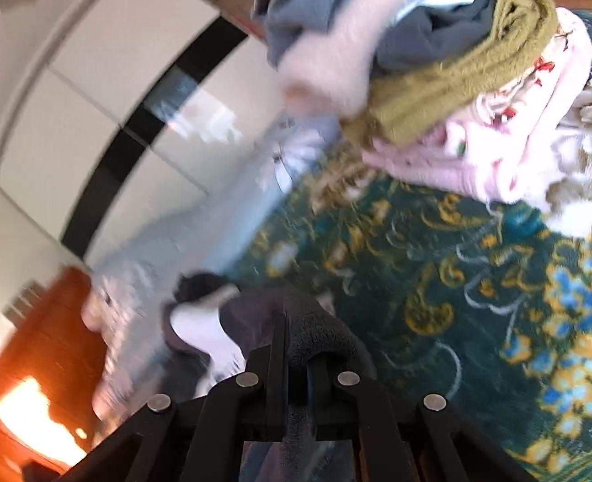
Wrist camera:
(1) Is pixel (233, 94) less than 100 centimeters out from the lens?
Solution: Nope
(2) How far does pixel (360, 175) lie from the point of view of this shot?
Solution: 40.3 centimeters
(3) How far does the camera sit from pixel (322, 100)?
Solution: 17.9 centimeters
